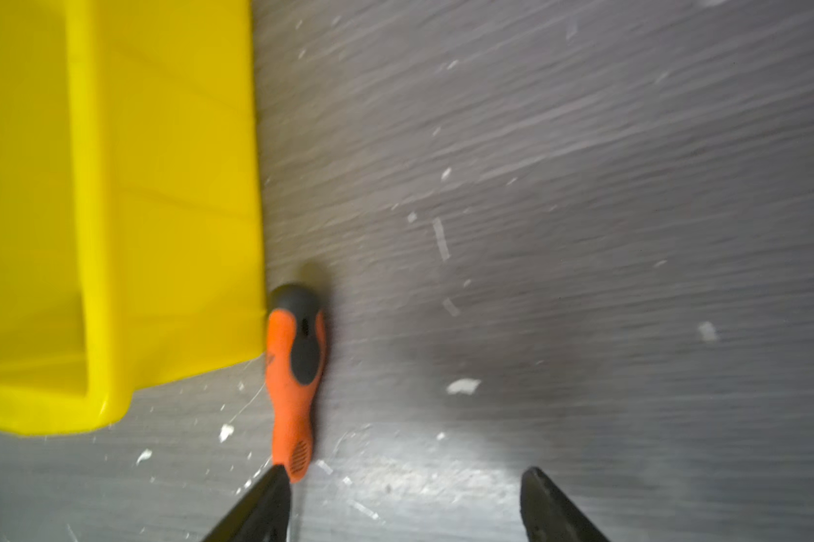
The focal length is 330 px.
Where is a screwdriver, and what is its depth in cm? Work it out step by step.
Pixel: (296, 338)
Edges: (265, 382), (317, 384)
Size in pixels = √((317 - 265)² + (384 - 382)²) = 52 px
True size ≈ 2.1 cm
Depth = focal length × true size / size in pixels = 330 × 2.1 / 52 = 13.3 cm
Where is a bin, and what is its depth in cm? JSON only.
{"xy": [110, 291], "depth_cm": 10.2}
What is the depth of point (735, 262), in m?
0.10
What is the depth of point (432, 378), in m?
0.14
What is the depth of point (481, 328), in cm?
12.8
